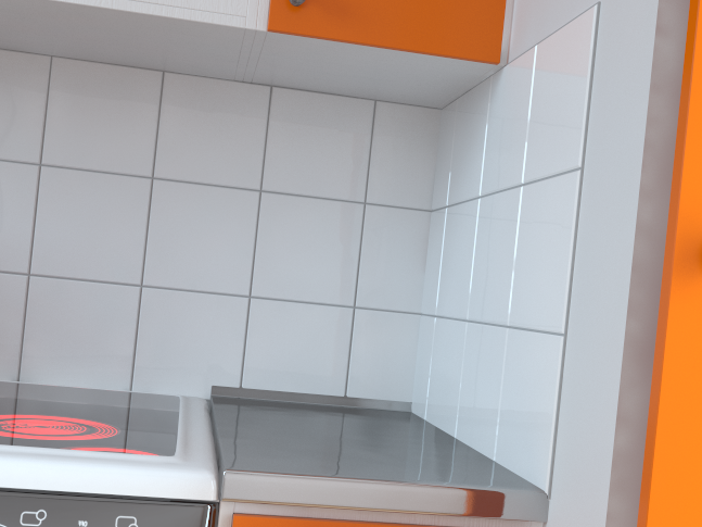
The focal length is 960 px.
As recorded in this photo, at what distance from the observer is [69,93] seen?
5.38 feet

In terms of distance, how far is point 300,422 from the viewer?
1.43m

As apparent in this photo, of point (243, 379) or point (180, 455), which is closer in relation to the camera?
point (180, 455)

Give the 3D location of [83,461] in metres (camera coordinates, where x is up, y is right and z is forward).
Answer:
(-0.21, -0.28, 1.00)

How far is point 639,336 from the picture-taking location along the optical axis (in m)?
0.93

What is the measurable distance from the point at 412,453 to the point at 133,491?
40 centimetres

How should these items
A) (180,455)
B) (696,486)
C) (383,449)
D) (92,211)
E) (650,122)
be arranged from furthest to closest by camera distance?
(92,211)
(383,449)
(180,455)
(650,122)
(696,486)

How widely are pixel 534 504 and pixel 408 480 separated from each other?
0.14 m

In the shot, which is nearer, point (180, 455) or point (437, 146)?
point (180, 455)

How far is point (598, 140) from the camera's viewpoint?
1.05 meters

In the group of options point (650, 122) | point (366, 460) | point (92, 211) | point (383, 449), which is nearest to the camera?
point (650, 122)

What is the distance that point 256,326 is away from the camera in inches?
66.3

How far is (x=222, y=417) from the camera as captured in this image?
4.58ft

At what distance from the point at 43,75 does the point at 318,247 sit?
1.80 feet

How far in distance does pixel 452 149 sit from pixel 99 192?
607 millimetres

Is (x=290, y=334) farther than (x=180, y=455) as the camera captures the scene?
Yes

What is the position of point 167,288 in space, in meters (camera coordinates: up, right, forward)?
(-0.04, -0.32, 1.66)

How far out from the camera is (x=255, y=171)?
1689 mm

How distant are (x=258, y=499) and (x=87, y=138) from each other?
0.86m

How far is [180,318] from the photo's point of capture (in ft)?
5.46

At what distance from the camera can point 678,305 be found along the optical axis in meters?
0.82

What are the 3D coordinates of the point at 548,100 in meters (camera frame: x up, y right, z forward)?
(0.20, 0.24, 1.20)

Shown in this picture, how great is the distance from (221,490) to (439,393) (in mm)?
606
